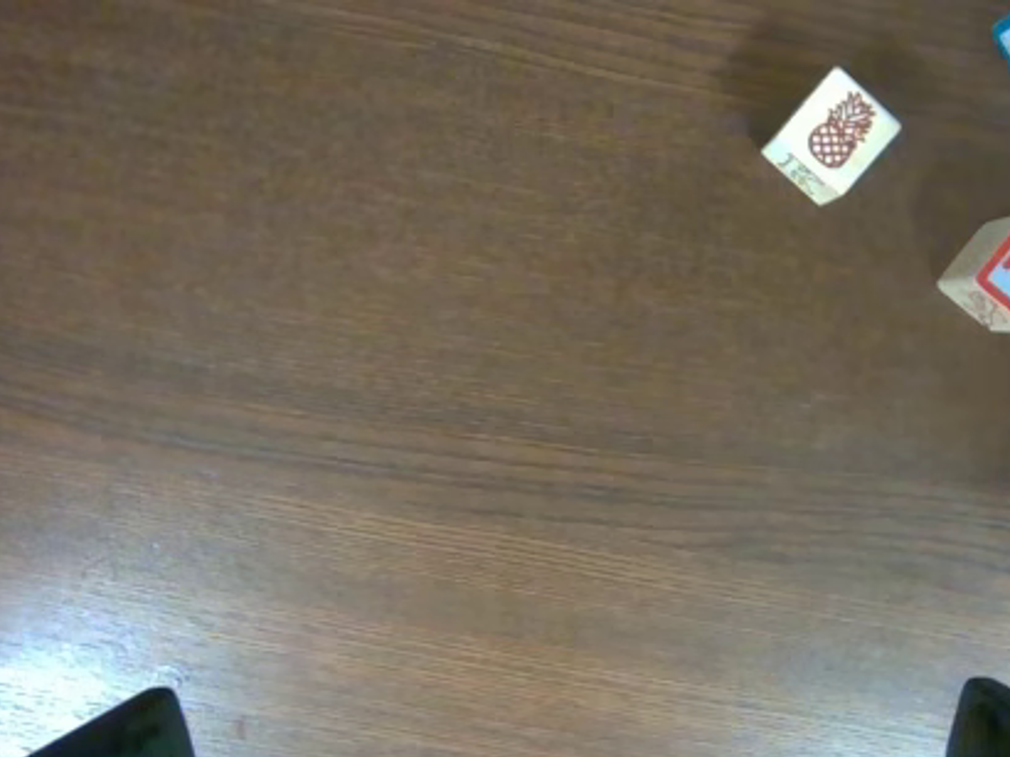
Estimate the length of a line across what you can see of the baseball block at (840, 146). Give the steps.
True size ≈ 3.0 cm
Edge pixels: (799, 110), (866, 169)
Size in pixels = √((866 - 799)² + (169 - 110)²) = 89 px
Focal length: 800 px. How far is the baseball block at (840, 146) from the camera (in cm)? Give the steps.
Depth = focal length × true size / size in pixels = 800 × 3.0 / 89 = 27.0 cm
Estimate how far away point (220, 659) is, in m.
0.329
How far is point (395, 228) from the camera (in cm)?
30.2
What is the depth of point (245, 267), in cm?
30.5
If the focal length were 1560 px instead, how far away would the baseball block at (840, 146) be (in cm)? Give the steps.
Depth = focal length × true size / size in pixels = 1560 × 3.0 / 89 = 52.6 cm
